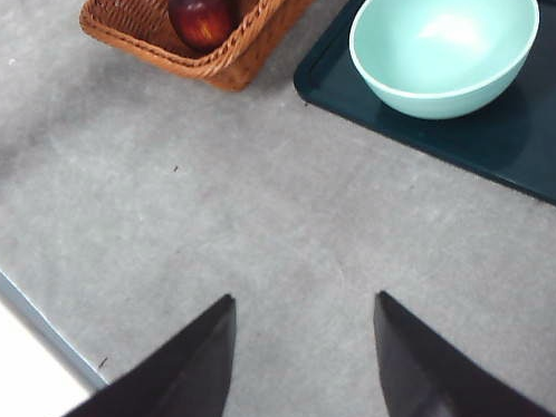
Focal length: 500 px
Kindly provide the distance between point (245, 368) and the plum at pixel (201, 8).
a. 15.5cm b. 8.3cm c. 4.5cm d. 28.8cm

d

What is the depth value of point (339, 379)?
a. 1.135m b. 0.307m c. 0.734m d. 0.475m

b

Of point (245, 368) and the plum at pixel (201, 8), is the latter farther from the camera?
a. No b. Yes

b

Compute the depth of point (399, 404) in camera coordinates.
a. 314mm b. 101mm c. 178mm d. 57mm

b

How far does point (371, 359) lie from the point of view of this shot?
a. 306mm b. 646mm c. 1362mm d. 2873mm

a

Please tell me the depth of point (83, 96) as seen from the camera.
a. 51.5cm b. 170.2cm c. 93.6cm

a

